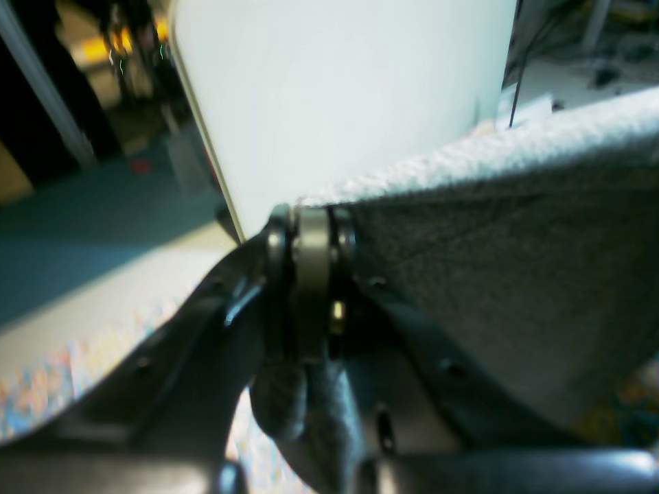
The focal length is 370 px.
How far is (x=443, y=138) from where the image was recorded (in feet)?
3.074

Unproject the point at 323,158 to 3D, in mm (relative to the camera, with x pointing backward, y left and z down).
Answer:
(-749, 13, -178)

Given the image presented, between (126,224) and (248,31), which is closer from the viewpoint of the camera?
(248,31)

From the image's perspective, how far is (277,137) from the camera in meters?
0.662

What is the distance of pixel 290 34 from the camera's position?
1.935 ft

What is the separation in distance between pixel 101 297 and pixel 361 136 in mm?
630

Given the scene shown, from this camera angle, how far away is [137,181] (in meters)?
1.074

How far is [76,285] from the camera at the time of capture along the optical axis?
2.544 ft

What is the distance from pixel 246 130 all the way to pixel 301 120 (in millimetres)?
111

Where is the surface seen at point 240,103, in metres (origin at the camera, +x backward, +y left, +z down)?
(-0.588, 0.142, -0.229)

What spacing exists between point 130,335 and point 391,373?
705 millimetres

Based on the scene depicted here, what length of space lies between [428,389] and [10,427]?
759 millimetres

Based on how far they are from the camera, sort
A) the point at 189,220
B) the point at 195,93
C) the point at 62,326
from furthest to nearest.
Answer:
the point at 189,220
the point at 62,326
the point at 195,93

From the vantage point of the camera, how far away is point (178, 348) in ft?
0.207

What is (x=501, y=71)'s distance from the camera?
0.951m

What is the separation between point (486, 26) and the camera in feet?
2.758

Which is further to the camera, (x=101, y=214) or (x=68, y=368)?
(x=101, y=214)

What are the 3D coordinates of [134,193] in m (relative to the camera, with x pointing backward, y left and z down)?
(-1.027, 0.553, -0.153)

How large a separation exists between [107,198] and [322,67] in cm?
74.4

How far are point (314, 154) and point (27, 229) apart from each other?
839 millimetres

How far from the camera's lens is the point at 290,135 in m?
0.675

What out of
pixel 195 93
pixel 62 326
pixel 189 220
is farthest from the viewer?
pixel 189 220
